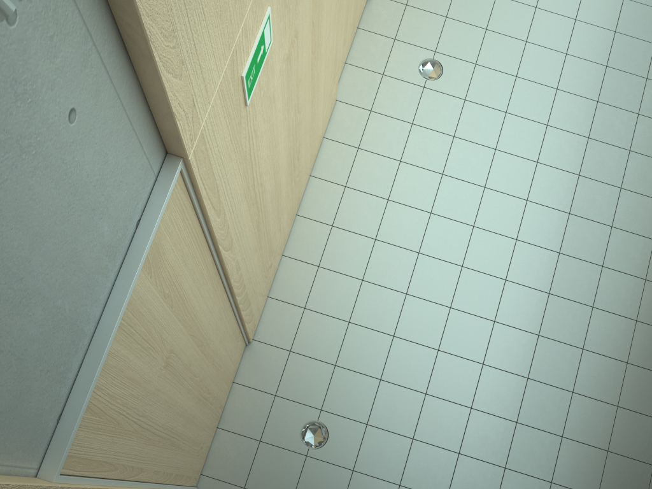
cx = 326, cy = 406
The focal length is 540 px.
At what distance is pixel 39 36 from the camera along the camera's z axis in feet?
3.30

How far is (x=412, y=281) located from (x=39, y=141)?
2.99 metres

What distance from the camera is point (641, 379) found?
376cm

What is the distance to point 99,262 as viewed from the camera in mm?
1480

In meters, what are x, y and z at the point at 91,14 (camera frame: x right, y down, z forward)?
(-0.49, -0.82, 1.13)

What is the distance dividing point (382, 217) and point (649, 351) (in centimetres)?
210

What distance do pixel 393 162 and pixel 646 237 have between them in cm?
193

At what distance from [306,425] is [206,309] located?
133 centimetres

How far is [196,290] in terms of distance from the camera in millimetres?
2251

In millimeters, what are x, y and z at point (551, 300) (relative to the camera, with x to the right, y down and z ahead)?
(1599, -752, 3831)

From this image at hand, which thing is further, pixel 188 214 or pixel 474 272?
pixel 474 272

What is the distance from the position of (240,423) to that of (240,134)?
1.92m

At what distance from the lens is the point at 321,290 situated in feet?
12.4

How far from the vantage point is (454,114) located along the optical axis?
4044 millimetres

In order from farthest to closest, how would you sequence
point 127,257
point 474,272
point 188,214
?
1. point 474,272
2. point 188,214
3. point 127,257

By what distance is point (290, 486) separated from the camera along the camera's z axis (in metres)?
3.54

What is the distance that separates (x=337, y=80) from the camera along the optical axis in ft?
12.5

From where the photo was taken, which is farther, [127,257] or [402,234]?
[402,234]

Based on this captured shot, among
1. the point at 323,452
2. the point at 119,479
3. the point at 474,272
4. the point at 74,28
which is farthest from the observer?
the point at 474,272

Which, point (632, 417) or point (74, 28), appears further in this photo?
point (632, 417)

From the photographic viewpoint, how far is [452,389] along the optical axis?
3.69 metres

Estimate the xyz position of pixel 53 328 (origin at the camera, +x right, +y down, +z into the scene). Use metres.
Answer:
(-0.69, -0.20, 1.36)

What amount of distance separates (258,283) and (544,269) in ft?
6.77
